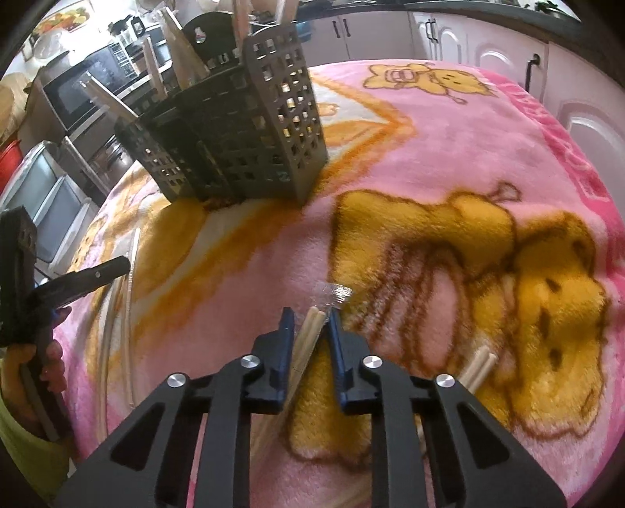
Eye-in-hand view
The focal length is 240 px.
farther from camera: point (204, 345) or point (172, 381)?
In this photo, of point (204, 345) and point (172, 381), the more distant one is point (204, 345).
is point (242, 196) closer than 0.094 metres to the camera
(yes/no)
no
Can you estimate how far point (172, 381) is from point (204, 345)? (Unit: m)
The estimated distance from point (172, 381) to point (204, 345) is 0.074 metres.
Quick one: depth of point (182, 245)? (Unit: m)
Looking through the camera, point (182, 245) is about 0.184 metres away.
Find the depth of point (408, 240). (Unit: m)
In camera coordinates, point (408, 240) has a depth of 0.129 metres.
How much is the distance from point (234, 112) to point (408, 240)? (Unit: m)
Point (408, 240) lies at a distance from point (234, 112) of about 0.125 metres.
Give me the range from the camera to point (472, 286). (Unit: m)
Along the camera's viewing axis, point (472, 286) is 0.106 metres out.
